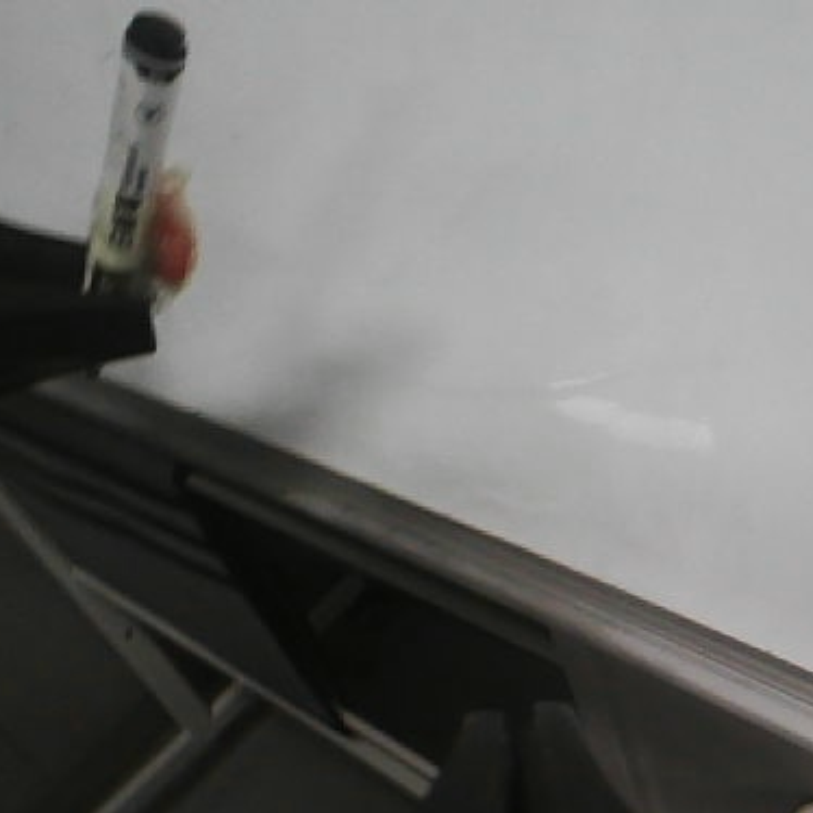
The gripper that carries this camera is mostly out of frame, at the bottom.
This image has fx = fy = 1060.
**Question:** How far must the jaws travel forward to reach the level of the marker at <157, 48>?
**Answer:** 17 centimetres

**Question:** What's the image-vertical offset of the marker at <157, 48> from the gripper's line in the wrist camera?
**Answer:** up: 8 centimetres

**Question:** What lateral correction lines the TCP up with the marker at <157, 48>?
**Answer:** left: 8 centimetres

